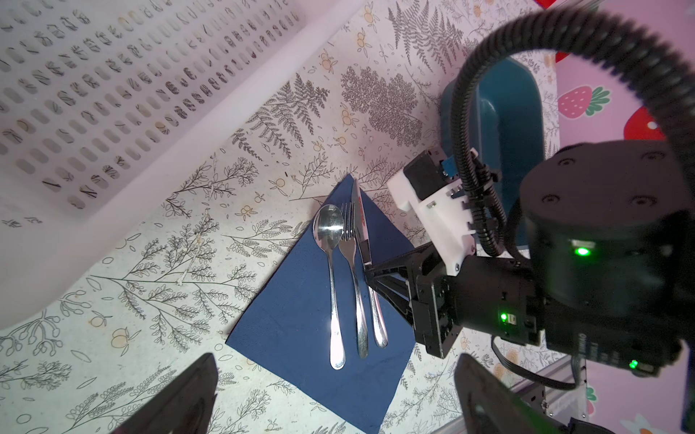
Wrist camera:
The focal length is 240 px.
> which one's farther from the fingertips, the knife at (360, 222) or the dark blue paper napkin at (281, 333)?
knife
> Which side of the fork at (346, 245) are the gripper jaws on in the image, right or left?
left
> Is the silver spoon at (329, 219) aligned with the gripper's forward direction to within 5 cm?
Yes
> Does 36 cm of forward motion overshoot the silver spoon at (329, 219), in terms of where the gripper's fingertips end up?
Yes
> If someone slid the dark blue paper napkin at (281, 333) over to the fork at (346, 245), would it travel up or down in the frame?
up
